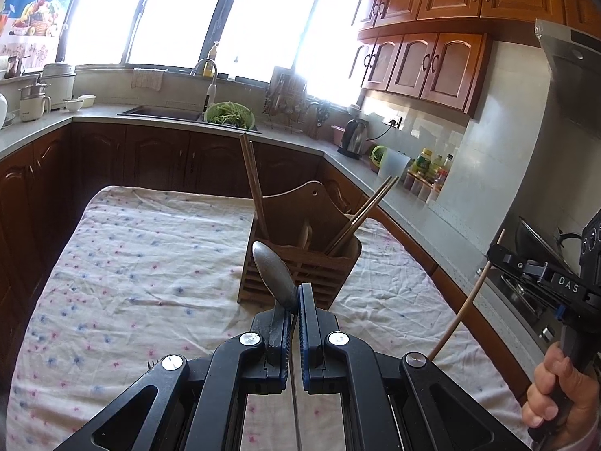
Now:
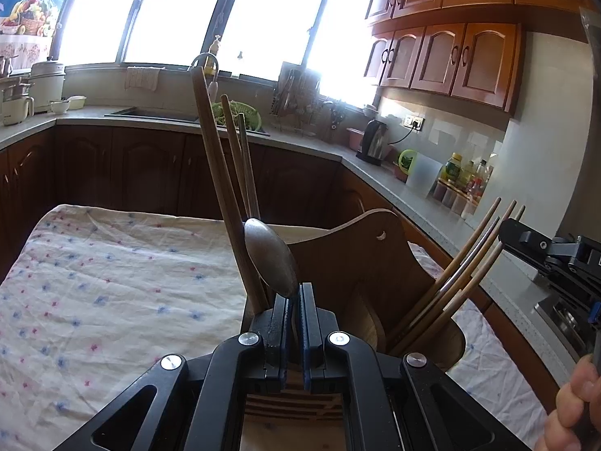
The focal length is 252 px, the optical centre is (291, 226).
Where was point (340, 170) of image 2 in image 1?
[322, 163]
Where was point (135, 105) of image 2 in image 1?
[142, 104]
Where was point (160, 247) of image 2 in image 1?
[189, 214]
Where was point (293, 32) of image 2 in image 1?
[285, 37]
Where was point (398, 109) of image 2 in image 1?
[382, 107]
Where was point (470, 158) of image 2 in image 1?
[439, 153]
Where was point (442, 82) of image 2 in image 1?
[414, 86]
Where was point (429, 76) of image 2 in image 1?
[403, 81]
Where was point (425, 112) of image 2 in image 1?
[402, 111]
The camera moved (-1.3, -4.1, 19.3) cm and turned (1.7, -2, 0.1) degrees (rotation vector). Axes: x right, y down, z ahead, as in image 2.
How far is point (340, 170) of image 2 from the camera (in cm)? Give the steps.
Match in image 1: (322, 163)
Lens distortion: small
Corrected for the turn = (322, 163) rotated by (-1.7, 2, -0.1) degrees = (331, 171)
Parallax in x = 331 - 340 = -9 px, too small to triangulate
Depth ~ 113.2 cm
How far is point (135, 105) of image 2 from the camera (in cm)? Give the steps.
Match in image 1: (142, 104)
Lens distortion: too large to triangulate
Depth ~ 119.7 cm
